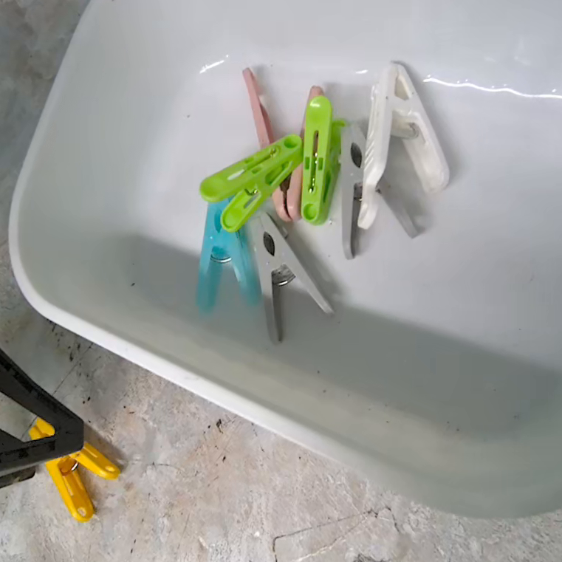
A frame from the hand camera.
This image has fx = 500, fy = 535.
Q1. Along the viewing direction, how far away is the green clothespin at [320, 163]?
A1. Roughly 8.6 in

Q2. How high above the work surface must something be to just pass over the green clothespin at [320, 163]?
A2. Roughly 1.0 in

